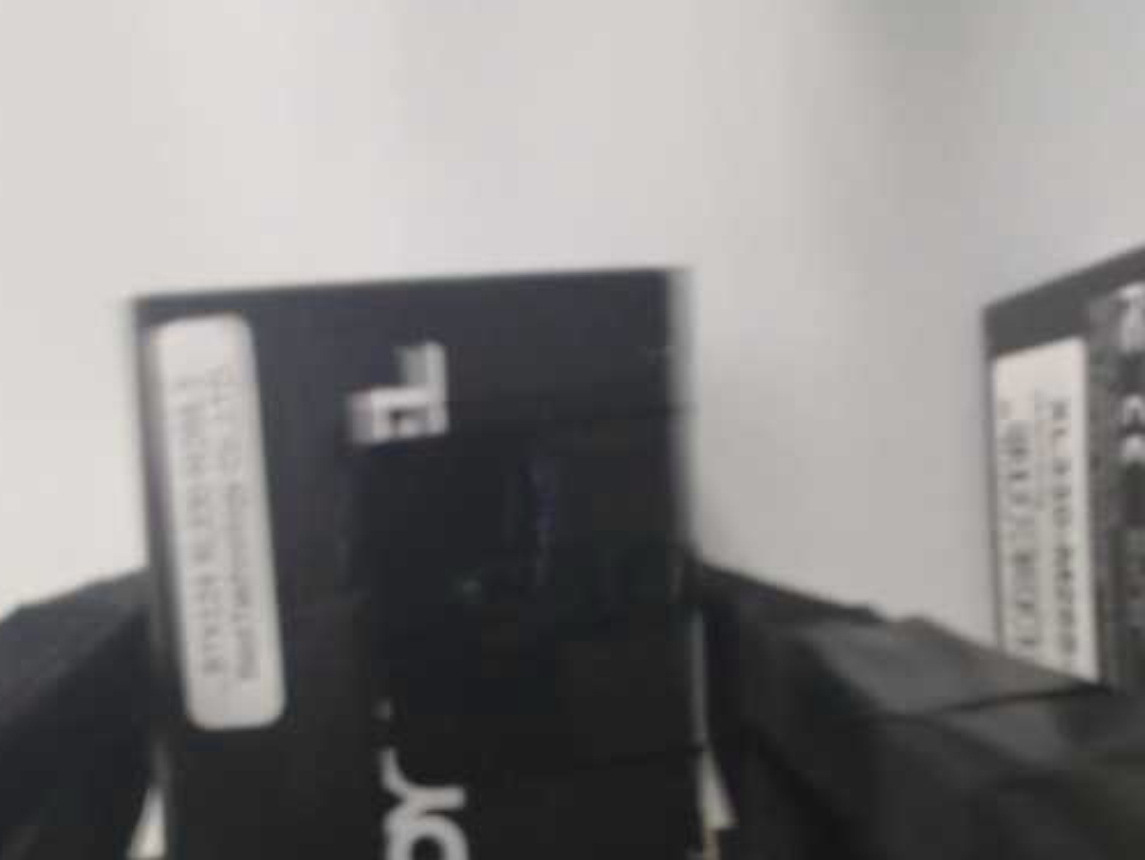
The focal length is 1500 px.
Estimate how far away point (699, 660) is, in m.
0.130
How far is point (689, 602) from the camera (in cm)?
12.9
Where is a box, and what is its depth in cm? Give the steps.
Pixel: (425, 612)
Edge pixels: (154, 632), (692, 599)
Apparent span = √((692 - 154)² + (632 - 599)²) = 539 px
True span ≈ 4.7 cm
Depth = focal length × true span / apparent span = 1500 × 4.7 / 539 = 13.1 cm
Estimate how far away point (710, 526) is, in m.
0.181
